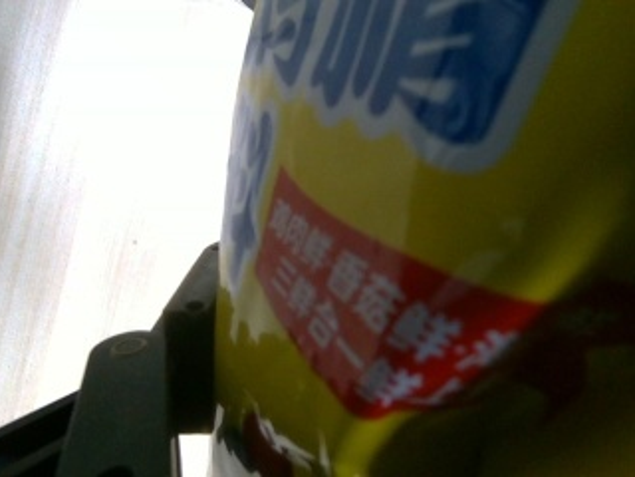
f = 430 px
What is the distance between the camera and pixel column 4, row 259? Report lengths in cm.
15.9 centimetres
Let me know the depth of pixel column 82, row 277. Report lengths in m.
0.196 metres
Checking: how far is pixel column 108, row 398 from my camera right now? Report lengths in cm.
6.6 centimetres
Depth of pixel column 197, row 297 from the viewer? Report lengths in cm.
9.1 centimetres
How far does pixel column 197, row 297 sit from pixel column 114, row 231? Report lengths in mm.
137 millimetres
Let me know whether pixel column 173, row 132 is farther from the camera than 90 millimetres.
yes
